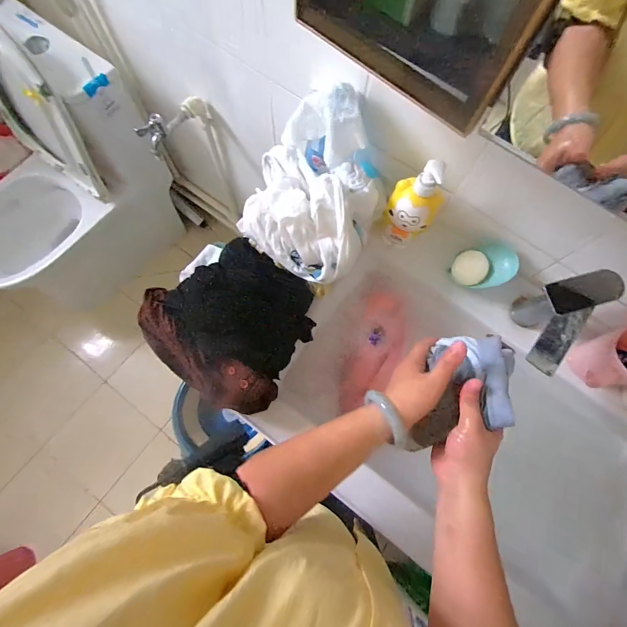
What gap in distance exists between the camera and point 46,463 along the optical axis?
3.993 feet

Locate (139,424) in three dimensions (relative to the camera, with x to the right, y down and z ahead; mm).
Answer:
(-749, 479, 1450)

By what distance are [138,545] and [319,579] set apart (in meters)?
0.132

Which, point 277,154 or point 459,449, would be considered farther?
point 277,154

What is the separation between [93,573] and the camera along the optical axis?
7.86 inches

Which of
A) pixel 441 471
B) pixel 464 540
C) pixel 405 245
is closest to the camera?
pixel 464 540

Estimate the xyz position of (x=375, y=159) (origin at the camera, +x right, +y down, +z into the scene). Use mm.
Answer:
(115, -283, 621)

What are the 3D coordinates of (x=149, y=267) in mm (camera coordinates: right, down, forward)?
(-654, -186, 1345)

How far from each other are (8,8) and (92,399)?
1178 millimetres

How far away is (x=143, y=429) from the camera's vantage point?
4.803 feet

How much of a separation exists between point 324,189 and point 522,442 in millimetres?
572

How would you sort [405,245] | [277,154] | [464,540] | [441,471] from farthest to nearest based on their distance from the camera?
[405,245]
[277,154]
[441,471]
[464,540]

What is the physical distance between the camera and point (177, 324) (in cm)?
48.6

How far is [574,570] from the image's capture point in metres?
0.520

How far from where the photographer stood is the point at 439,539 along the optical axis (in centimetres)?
36.2

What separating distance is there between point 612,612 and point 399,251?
0.625 meters

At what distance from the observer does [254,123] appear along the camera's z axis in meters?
0.766

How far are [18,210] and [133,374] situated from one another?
2.287 feet

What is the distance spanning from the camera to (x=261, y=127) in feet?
2.487

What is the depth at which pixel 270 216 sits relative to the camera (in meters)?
0.527

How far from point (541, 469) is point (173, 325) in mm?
661

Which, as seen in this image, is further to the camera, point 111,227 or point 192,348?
point 111,227
